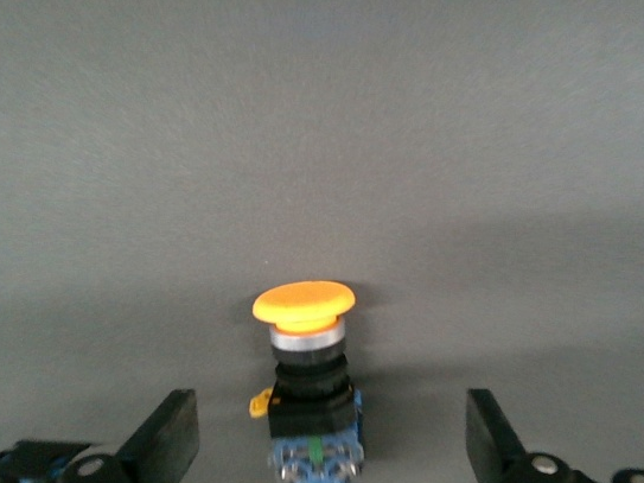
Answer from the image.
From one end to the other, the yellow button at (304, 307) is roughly 0.037 metres.
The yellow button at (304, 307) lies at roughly 0.166 metres from the camera.
